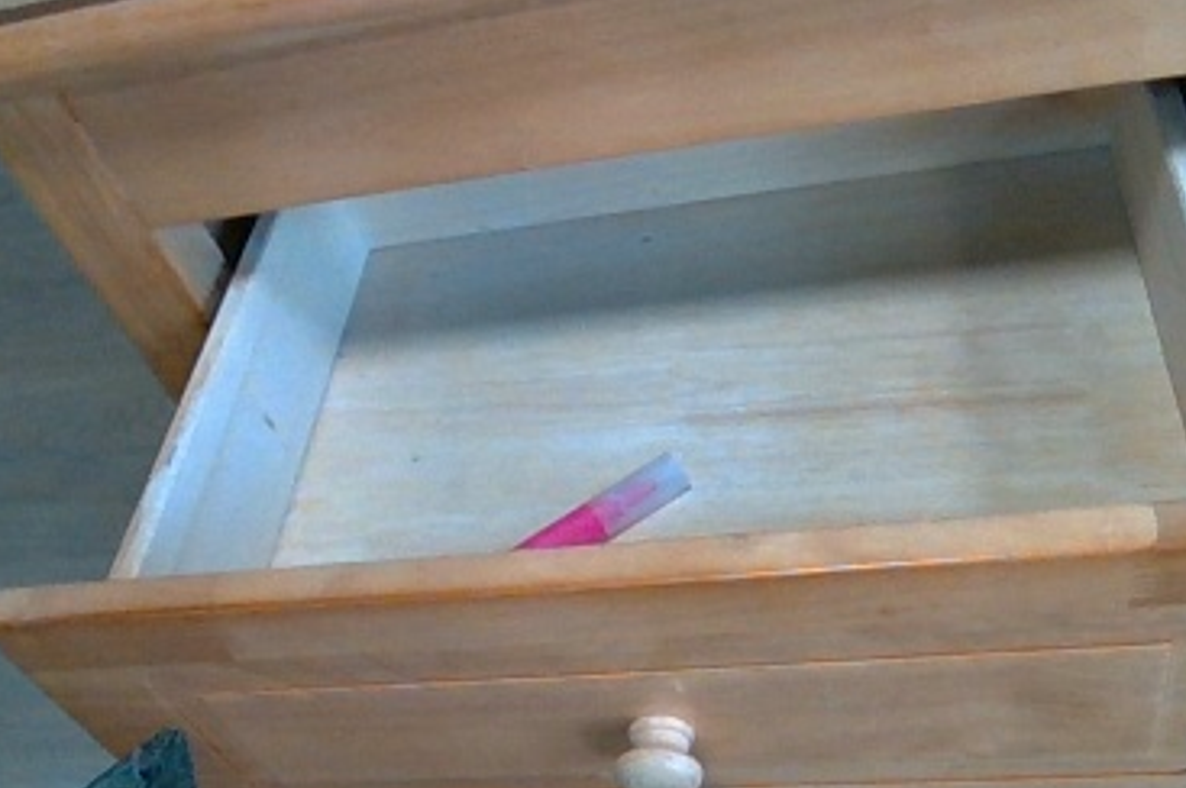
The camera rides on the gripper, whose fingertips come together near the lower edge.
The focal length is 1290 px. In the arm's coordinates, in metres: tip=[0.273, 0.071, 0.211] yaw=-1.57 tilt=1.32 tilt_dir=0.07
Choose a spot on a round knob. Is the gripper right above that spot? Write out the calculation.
Round knob: pixel (660, 773)
Spot straight below the gripper: below the image
Error right in the image ≈ -0.049 m
Error up in the image ≈ 0.132 m
Image right, in the arm's axes = (cos(yaw), sin(yaw)) = (cos(-1.57), sin(-1.57)) = (0.001, -1.000)
Image up, in the arm's axes = (-sin(yaw), cos(yaw)) = (1.000, 0.001)
Move = error right · image right + error up · image up = -0.049 · (0.001, -1.000) + 0.132 · (1.000, 0.001) = (0.132, 0.049) m
Goal = tip + move = (0.273, 0.071) + (0.132, 0.049) = (0.405, 0.120) m
Distance to move = √(0.132² + 0.049²) = 0.141 m
Lined up (within 0.02 m)? 0.141 ≥ 0.02, so no
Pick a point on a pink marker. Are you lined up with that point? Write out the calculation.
Pink marker: pixel (660, 482)
Spot straight below the gripper: below the image
Error right in the image ≈ -0.052 m
Error up in the image ≈ 0.270 m
Image right, in the arm's axes = (cos(yaw), sin(yaw)) = (cos(-1.57), sin(-1.57)) = (0.001, -1.000)
Image up, in the arm's axes = (-sin(yaw), cos(yaw)) = (1.000, 0.001)
Move = error right · image right + error up · image up = -0.052 · (0.001, -1.000) + 0.270 · (1.000, 0.001) = (0.270, 0.052) m
Goal = tip + move = (0.273, 0.071) + (0.270, 0.052) = (0.543, 0.123) m
Distance to move = √(0.270² + 0.052²) = 0.275 m
Lined up (within 0.02 m)? 0.275 ≥ 0.02, so no
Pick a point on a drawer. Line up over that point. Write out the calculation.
Drawer: pixel (1003, 557)
Spot straight below the gripper: below the image
Error right in the image ≈ 0.045 m
Error up in the image ≈ 0.136 m
Image right, in the arm's axes = (cos(yaw), sin(yaw)) = (cos(-1.57), sin(-1.57)) = (0.001, -1.000)
Image up, in the arm's axes = (-sin(yaw), cos(yaw)) = (1.000, 0.001)
Move = error right · image right + error up · image up = 0.045 · (0.001, -1.000) + 0.136 · (1.000, 0.001) = (0.136, -0.045) m
Goal = tip + move = (0.273, 0.071) + (0.136, -0.045) = (0.409, 0.026) m
Distance to move = √(0.136² + (-0.045)²) = 0.143 m
Lined up to begin with (within 0.02 m)? 0.143 ≥ 0.02, so no
